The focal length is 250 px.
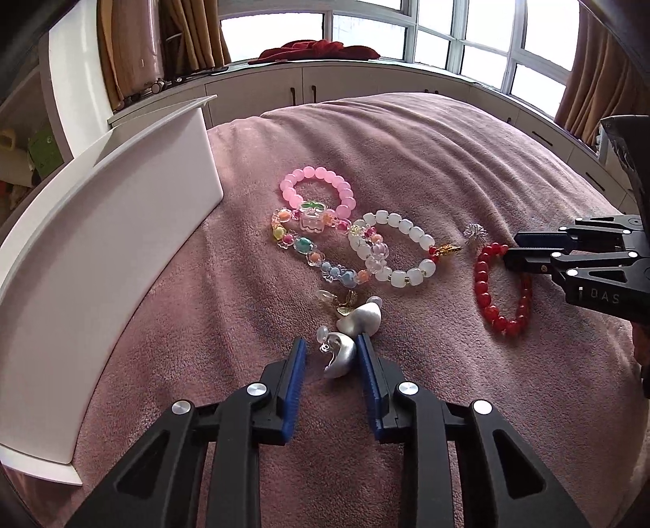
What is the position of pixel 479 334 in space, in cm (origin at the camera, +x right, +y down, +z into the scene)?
(8.9, 3.1, 12.4)

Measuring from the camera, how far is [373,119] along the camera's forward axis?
0.295 meters

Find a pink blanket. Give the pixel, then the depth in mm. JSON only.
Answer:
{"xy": [447, 154], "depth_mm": 231}

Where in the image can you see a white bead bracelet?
[406, 252]

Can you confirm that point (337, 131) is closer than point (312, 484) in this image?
No

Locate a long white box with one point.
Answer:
(101, 260)

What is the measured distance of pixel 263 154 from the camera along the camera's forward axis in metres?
0.249

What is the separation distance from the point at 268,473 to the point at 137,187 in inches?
6.82

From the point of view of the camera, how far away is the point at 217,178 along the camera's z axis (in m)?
0.192

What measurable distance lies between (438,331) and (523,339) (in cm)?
6.5

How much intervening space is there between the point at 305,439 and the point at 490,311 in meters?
0.128

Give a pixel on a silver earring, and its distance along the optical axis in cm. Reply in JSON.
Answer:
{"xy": [339, 357], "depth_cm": 11.3}

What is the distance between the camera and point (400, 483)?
0.259ft

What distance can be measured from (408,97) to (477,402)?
1.781 ft

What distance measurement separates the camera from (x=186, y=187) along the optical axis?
159mm

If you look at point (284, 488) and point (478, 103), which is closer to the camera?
point (284, 488)

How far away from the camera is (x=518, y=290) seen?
0.464 ft

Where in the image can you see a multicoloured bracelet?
(302, 243)

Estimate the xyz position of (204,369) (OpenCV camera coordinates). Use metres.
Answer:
(-0.065, 0.047, 0.114)

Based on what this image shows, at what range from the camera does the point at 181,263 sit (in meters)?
0.165

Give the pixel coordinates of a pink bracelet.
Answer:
[317, 191]

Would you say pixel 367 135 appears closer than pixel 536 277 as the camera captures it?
No

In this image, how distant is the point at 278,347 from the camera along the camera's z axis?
0.406ft
